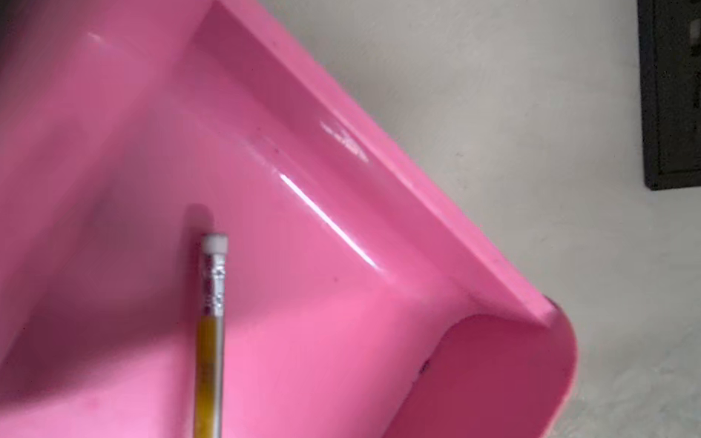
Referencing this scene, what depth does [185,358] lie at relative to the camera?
0.121m

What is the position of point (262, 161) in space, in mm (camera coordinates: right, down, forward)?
(-24, -14, 131)

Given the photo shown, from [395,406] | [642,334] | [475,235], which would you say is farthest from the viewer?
[642,334]

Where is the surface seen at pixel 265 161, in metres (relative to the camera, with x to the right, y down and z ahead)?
(-0.023, -0.014, 0.131)

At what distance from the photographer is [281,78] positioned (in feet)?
0.360

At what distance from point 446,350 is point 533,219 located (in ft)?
0.367

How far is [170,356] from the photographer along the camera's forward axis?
0.119 m

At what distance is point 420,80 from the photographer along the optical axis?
0.228 m

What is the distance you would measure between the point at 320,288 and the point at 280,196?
2.7cm

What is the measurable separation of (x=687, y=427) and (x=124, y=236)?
0.306 metres

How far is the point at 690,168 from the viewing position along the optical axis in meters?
0.262

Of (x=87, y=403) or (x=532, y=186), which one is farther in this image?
(x=532, y=186)

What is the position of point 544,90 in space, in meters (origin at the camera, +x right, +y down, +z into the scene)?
(0.083, -0.052, 0.254)

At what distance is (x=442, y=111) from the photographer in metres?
0.232

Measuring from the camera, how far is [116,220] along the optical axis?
0.111 metres

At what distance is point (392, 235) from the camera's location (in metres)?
0.145

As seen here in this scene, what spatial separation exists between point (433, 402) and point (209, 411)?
0.069 metres

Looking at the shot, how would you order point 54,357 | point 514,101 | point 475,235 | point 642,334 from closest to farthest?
point 54,357
point 475,235
point 514,101
point 642,334

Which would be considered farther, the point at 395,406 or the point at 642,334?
the point at 642,334

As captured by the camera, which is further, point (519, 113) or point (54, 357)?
point (519, 113)

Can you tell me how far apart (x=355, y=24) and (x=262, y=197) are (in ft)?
0.364

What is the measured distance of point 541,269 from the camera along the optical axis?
0.254 meters

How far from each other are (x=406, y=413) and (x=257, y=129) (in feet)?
0.299
